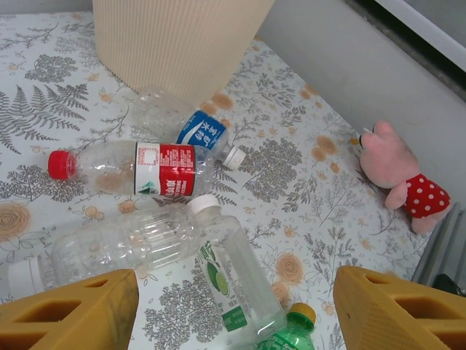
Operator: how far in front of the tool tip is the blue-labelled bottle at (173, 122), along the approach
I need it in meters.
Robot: 0.295
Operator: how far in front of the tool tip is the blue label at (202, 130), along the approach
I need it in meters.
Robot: 0.290
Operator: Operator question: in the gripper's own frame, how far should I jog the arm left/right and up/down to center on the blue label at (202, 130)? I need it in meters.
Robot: 0.040 to the left, 0.036 down
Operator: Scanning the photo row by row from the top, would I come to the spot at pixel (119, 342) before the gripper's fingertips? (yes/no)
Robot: No
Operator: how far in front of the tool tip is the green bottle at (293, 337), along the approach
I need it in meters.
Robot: 0.118
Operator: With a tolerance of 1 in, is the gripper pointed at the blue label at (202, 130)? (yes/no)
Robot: No
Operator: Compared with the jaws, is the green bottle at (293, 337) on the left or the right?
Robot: right
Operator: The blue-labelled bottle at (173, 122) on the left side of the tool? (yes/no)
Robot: Yes
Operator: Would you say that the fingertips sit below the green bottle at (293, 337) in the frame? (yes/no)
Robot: No
